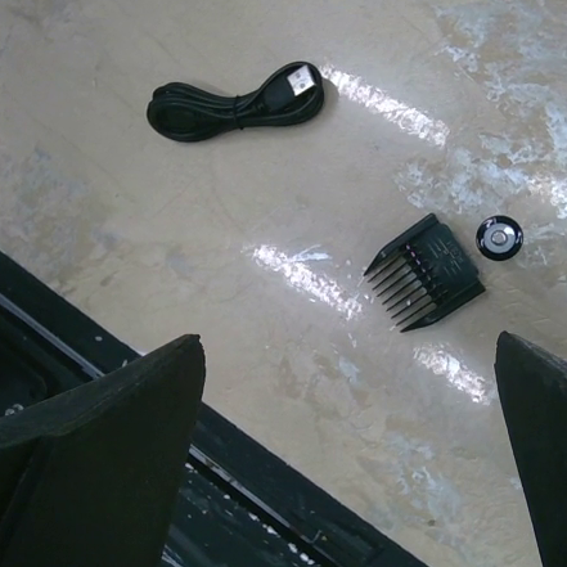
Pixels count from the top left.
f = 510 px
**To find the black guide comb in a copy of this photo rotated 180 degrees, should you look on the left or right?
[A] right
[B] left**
B

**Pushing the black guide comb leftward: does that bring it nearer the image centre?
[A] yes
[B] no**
A

